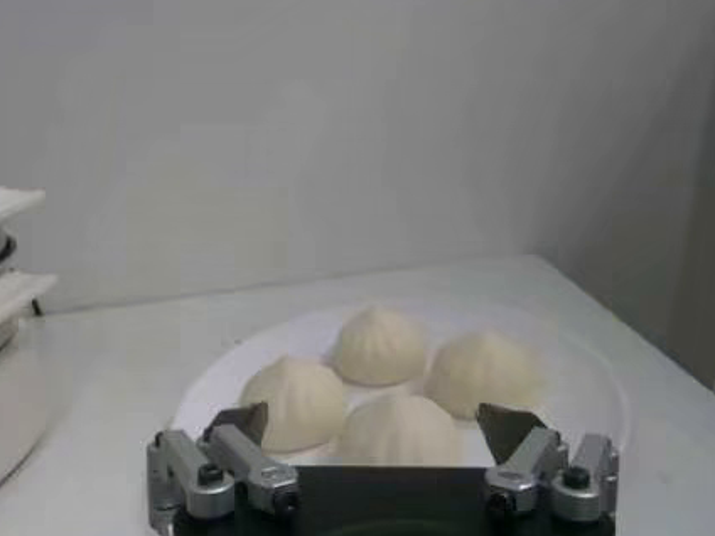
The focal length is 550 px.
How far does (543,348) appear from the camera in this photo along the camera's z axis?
0.457 metres

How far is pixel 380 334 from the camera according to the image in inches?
17.80

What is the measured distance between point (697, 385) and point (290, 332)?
33.4 cm

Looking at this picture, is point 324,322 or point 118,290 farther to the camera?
point 118,290

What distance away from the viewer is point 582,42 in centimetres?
64.8

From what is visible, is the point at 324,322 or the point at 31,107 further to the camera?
the point at 31,107

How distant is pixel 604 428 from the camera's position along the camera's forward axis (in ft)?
1.151

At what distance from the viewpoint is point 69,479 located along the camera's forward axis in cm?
38.4

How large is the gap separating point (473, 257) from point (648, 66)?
0.304 meters

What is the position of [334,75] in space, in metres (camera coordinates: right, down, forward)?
(-0.026, -0.219, 0.633)

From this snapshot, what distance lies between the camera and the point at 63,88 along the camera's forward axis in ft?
2.012

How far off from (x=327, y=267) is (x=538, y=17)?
0.381 meters

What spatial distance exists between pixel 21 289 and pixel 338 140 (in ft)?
1.293

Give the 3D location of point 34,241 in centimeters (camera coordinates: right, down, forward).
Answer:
(-39.5, -3.2, 66.6)

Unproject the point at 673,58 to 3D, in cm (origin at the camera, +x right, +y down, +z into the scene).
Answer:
(37.5, -24.9, 66.4)

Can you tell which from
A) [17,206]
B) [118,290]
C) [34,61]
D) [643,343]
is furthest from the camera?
[118,290]

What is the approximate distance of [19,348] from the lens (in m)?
0.407

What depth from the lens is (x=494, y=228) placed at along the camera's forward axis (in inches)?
28.20

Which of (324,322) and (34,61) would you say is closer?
(324,322)

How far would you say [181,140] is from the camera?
25.25 inches

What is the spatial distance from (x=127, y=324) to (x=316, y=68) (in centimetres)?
36.8

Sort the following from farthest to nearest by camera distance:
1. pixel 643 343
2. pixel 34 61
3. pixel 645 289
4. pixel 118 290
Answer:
pixel 645 289 > pixel 118 290 > pixel 34 61 > pixel 643 343

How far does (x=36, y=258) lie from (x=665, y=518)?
0.695 meters
